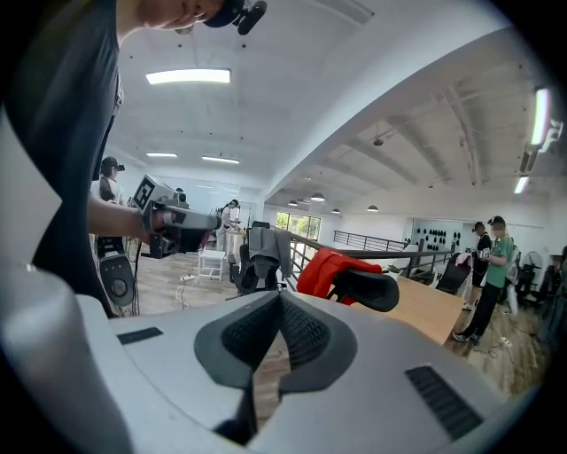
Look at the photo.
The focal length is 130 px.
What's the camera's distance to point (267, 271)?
About 119.5 centimetres.
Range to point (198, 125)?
About 315.6 centimetres.
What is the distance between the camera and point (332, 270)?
About 40.0 centimetres.
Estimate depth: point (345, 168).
About 478.2 centimetres.
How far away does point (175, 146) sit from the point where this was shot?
About 409.4 centimetres.
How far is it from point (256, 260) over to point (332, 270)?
About 82.9 centimetres.
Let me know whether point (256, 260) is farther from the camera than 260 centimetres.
No.
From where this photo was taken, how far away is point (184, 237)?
About 23.1 centimetres.
